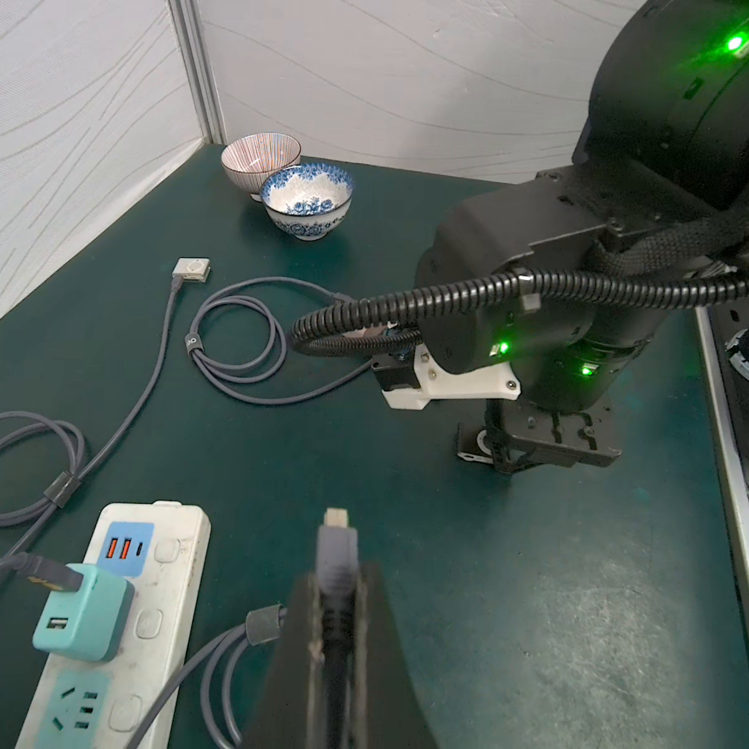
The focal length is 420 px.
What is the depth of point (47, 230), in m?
0.555
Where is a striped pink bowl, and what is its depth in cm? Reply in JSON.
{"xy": [259, 154], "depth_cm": 62.4}
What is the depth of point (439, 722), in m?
0.246
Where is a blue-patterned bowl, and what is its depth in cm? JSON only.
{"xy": [309, 191], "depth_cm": 56.9}
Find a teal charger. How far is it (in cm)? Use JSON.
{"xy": [80, 628], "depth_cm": 22.6}
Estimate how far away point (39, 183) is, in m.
0.531
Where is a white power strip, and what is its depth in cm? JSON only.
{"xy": [93, 700], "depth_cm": 24.0}
